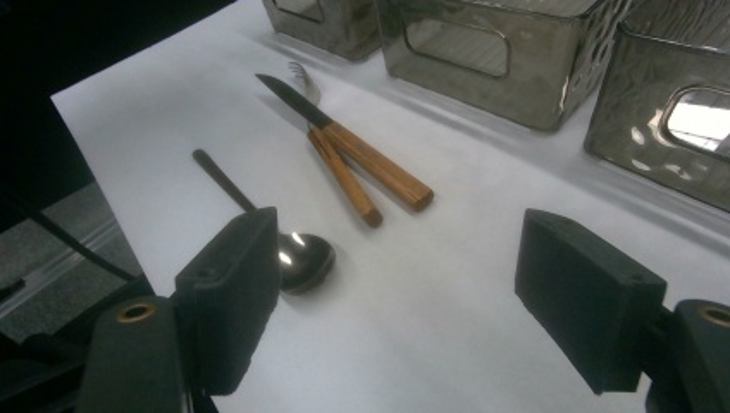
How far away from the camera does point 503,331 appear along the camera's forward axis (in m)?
0.172

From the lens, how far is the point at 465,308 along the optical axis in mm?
182

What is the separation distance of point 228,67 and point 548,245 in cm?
38.8

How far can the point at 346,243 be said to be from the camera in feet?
0.724

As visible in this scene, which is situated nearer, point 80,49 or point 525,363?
point 525,363

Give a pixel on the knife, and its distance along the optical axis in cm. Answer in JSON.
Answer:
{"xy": [345, 143], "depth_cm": 25.5}

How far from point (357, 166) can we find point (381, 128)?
0.042 meters

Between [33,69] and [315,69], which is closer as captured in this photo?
[315,69]

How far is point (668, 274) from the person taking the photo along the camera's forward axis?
0.172m

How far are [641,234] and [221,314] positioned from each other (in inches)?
8.05

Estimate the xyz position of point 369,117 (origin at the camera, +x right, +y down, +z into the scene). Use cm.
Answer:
(0.4, -6.9, 29.0)

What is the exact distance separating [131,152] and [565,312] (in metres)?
0.357

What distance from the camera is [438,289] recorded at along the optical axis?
7.53 inches

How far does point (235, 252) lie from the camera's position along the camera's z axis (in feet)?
0.248

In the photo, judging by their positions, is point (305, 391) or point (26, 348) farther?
point (26, 348)

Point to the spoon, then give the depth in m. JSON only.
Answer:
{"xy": [296, 258], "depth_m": 0.203}

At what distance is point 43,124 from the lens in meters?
1.110

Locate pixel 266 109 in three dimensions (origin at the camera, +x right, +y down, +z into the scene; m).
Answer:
(-0.086, -0.085, 0.327)

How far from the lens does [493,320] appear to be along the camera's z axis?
176 mm
